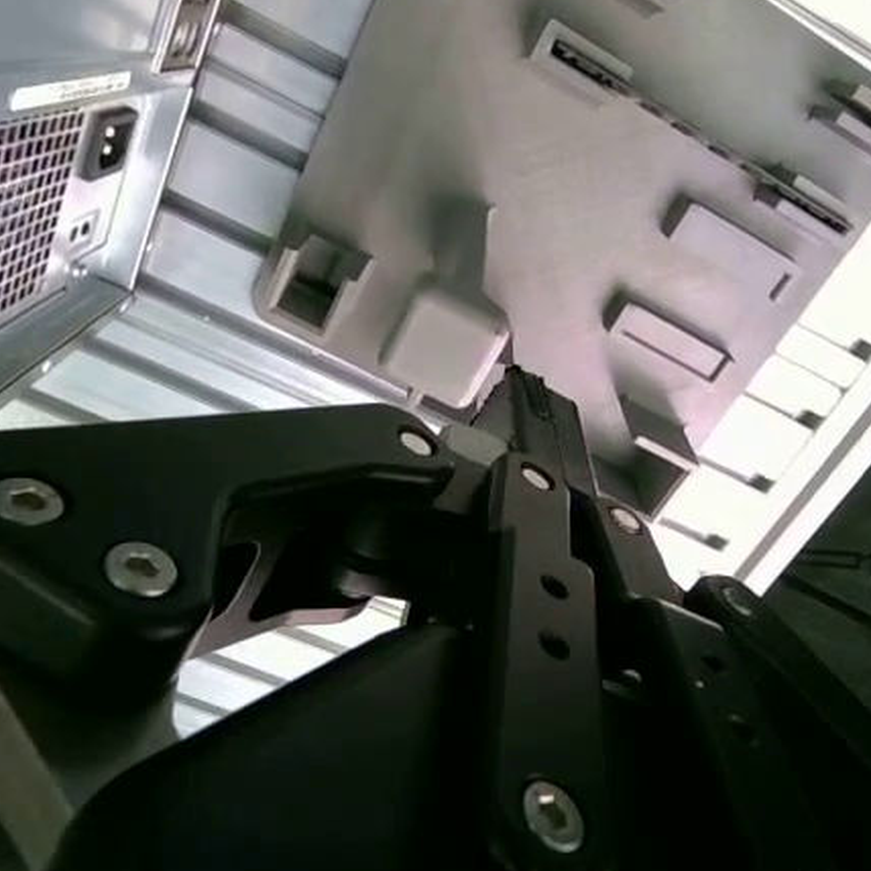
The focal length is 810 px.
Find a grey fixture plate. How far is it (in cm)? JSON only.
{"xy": [442, 121], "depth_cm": 32.0}
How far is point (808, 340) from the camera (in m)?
0.368
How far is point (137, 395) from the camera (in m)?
0.387
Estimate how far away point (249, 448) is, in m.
0.100
